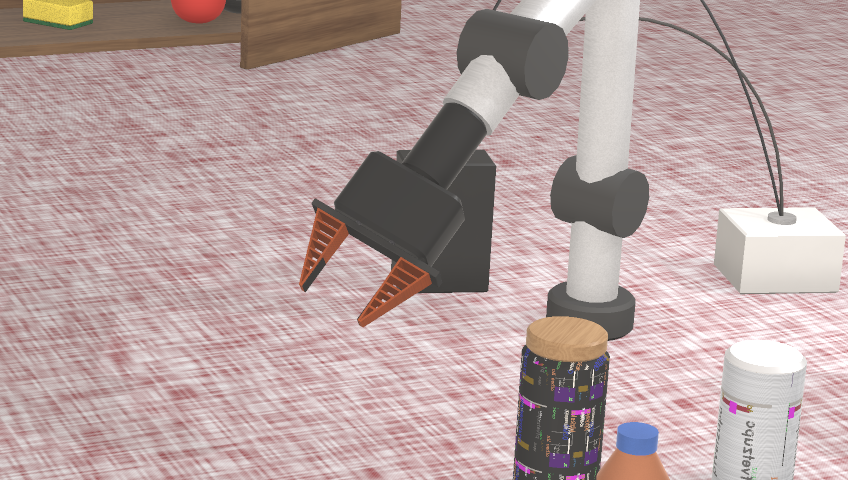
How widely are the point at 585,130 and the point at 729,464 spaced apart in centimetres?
41.5

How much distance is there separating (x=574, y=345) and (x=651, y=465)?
14.7 centimetres

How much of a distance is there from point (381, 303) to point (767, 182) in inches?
38.24

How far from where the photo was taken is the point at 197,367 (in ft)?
6.328

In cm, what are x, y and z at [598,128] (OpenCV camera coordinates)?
(16.4, -10.5, 198.5)

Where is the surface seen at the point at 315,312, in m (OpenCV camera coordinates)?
(-0.107, 0.071, 2.076)

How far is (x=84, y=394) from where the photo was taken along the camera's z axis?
1.858 metres

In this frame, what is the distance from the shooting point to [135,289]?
211.1cm

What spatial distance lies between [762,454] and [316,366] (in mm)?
452

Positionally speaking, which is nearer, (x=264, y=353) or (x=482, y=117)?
(x=482, y=117)

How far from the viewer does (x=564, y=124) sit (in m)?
2.771

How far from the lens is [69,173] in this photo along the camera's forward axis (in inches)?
96.95

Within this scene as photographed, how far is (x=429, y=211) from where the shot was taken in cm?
173.1

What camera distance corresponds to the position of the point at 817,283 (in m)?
2.197

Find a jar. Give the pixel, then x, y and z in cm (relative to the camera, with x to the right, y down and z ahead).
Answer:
(561, 400), at (10.7, 12.5, 164.6)

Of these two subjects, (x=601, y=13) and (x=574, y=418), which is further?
(x=601, y=13)

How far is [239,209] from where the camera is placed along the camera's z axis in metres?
2.368

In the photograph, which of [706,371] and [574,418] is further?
[706,371]
